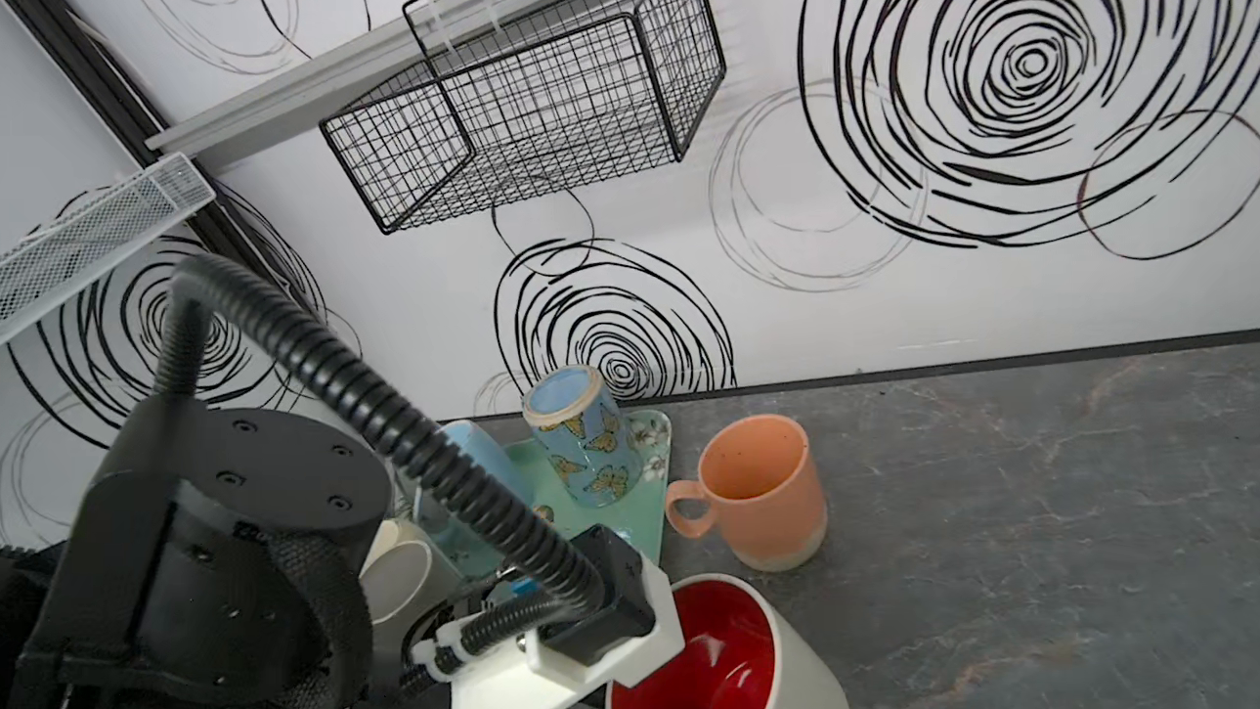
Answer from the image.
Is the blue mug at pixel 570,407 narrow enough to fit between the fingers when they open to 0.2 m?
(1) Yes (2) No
1
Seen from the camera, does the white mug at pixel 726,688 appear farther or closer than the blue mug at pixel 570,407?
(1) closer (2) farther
1
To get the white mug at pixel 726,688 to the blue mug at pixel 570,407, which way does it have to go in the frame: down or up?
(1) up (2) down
1
